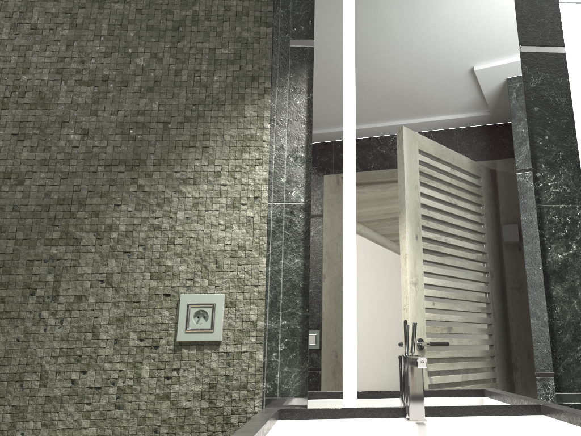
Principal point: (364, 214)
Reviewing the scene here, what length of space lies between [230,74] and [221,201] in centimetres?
43

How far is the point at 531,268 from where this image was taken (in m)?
1.45

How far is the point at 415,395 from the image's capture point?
125cm

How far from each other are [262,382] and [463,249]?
0.68 metres

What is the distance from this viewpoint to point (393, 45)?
5.30ft

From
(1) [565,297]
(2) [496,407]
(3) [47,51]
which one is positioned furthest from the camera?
(3) [47,51]

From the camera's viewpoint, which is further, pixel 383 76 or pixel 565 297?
pixel 383 76

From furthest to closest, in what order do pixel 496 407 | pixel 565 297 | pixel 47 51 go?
pixel 47 51, pixel 565 297, pixel 496 407

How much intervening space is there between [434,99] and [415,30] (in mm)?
255

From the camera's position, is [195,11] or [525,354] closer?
[525,354]

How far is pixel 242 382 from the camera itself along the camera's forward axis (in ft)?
4.47

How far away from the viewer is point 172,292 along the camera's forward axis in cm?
141

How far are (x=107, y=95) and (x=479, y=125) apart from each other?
1173mm

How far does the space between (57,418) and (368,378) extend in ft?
2.71

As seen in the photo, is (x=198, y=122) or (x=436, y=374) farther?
(x=198, y=122)

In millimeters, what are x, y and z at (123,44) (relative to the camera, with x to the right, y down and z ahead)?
(-780, -550, 1606)

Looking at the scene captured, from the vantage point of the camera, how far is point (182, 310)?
1389mm

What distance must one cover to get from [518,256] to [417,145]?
1.47 ft

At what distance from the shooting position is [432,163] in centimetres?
152

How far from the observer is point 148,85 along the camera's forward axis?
1574 millimetres

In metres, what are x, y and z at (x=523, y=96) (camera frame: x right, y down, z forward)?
(0.51, -0.38, 1.60)

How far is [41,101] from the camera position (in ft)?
5.05

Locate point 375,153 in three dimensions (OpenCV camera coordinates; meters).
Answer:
(0.03, -0.19, 1.51)
